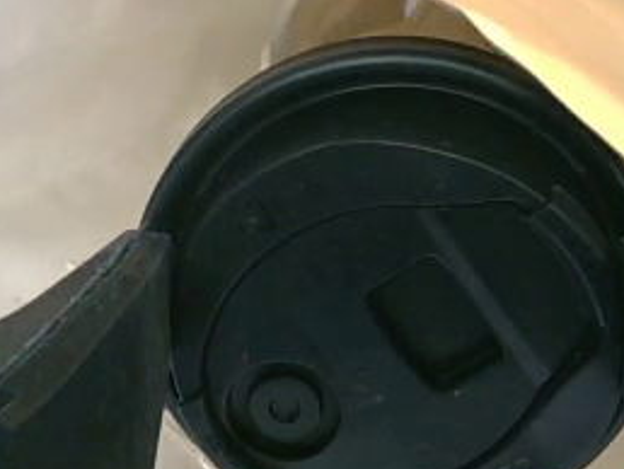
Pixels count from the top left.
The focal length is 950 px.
Q: Seen from the camera, which is farther off, pixel (22, 339) or pixel (168, 392)?
A: pixel (168, 392)
Q: depth from camera for pixel (177, 359)
I need it in centimeters. Round it. Write numbers in words.
A: fifteen centimetres
Q: How far is pixel (81, 296) from me, looking through this camera, in centimeters? Round it. Write numbers in words.
A: twelve centimetres
Q: distance from camera to pixel (380, 313), in centimeters? Round it. Write numbers in words.
A: fifteen centimetres
Q: I want to know how far pixel (409, 228) is from the camera. I need it in centimeters. Round it. Write numbers in words.
A: fourteen centimetres
Q: What's the distance to pixel (37, 436) from the camera position, in centimeters? Round it. Write numbers in words.
A: nine centimetres
Q: I'm wondering how far pixel (409, 228) is from pixel (177, 359). I need it in centimeters. Round it. Write numbers in words.
A: four centimetres
